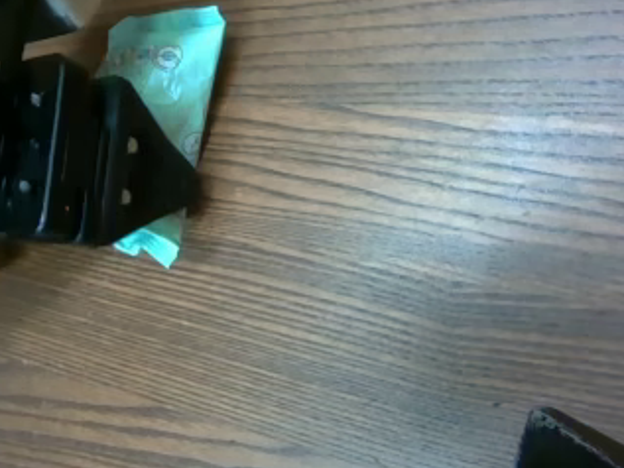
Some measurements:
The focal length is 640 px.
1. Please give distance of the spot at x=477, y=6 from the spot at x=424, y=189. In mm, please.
The distance is about 82 millimeters.
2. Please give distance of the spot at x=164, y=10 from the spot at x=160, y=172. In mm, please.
The distance is about 107 millimeters.
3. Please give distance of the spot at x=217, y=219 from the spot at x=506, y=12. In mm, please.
The distance is about 160 millimeters.
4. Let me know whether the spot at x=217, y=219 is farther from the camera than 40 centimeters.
No
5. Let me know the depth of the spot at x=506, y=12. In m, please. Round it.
0.28 meters from the camera.
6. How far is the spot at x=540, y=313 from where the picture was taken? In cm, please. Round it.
That's 28 centimeters.
